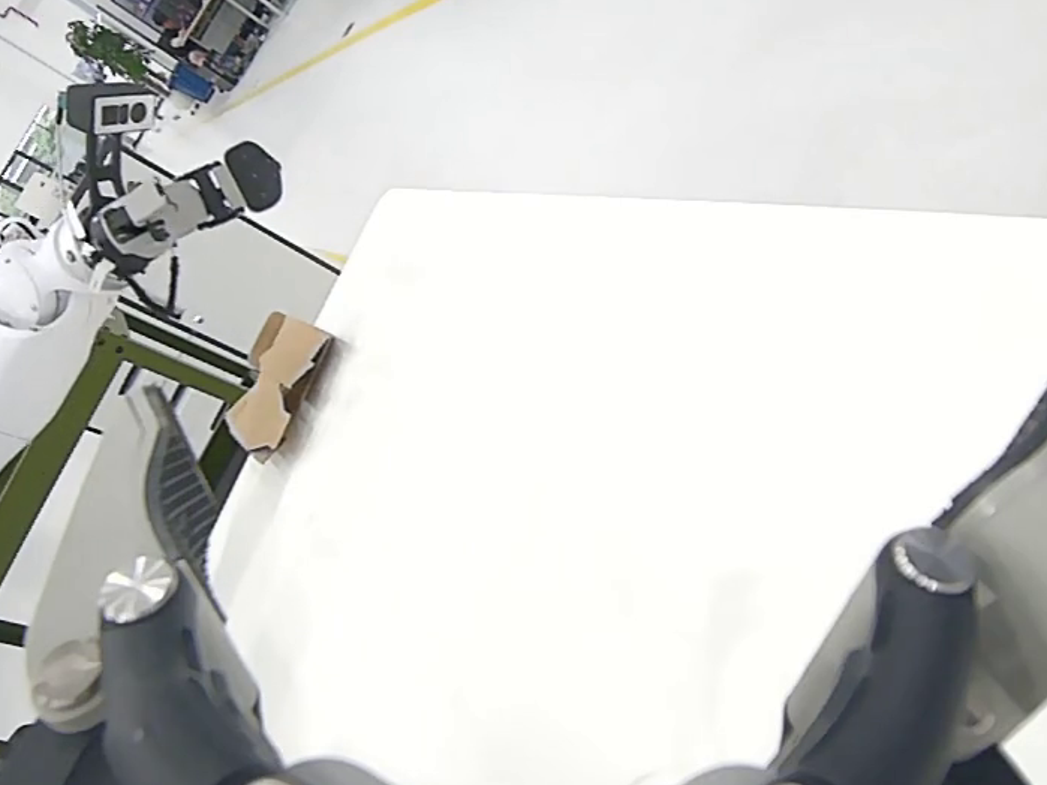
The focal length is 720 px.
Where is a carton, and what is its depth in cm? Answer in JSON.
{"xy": [283, 385], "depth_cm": 75.7}
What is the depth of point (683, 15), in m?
1.807
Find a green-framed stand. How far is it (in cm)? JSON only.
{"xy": [18, 507], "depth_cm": 90.5}
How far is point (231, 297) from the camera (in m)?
1.674
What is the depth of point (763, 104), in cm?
145.5
